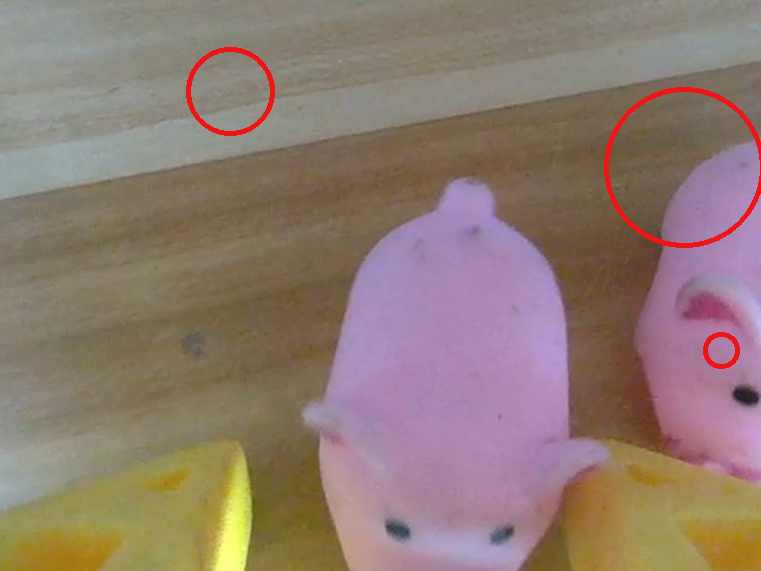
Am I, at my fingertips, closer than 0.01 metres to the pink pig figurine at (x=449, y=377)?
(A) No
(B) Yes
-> A
